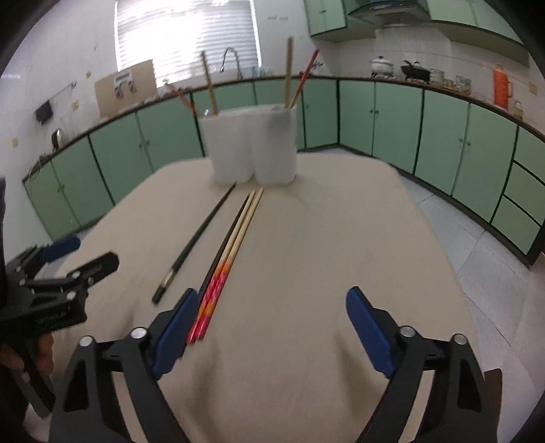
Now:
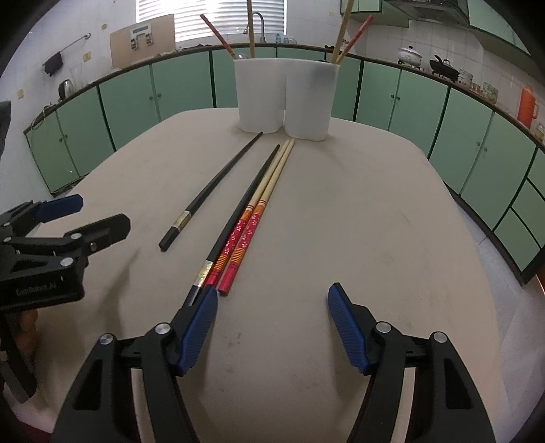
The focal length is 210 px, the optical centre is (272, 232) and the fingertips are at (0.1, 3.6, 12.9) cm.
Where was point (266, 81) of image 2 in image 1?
[231, 135]
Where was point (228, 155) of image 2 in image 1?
[206, 211]
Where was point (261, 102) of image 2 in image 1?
[230, 155]
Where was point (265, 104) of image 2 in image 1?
[233, 157]
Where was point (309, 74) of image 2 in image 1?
[267, 124]
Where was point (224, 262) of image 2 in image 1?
[201, 314]
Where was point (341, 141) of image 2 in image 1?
[310, 180]
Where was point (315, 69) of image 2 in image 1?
[271, 119]
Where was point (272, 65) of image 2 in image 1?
[234, 120]
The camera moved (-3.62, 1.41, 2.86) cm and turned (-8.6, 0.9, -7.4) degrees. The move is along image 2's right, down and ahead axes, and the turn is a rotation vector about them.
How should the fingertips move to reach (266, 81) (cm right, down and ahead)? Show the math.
Same point in image 1: (231, 135)
Lens distortion: too large to triangulate
Depth ≈ 23.3 cm
Right of the camera ≈ -0.8 cm
Down from the camera ≈ -20.7 cm
From the fingertips = (right, down, depth) − fingertips = (-0.8, -20.7, 23.3) − (0.1, 3.6, 12.9) = (-0.9, -24.3, 10.4) cm
If I closed now, would that point be between the fingertips? no
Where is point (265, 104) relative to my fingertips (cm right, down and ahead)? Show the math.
Same point in image 1: (233, 157)
Lens distortion: large, but it has little effect on this depth
Corrected for the turn = (233, 157) rotated by (8.6, -0.9, 7.4) degrees = (240, 114)
Disparity in x = 240 − 265 = -25 px
Pixels from centre = 240 − 272 = -32 px
Depth = (focal length × move right − pixels from centre × move ahead) ÷ disparity = (210 × (-3.62) − (-32) × 2.86) ÷ (-25) = (-760.2 − (-91.52)) ÷ (-25) = -668.68 ÷ (-25) = 26.7 cm
Right of the camera ≈ -1.1 cm
Down from the camera ≈ -18.8 cm
From the fingertips = (right, down, depth) − fingertips = (-1.1, -18.8, 26.7) − (0.1, 3.6, 12.9) = (-1.2, -22.4, 13.8) cm
If I closed now, would that point be between the fingertips? no
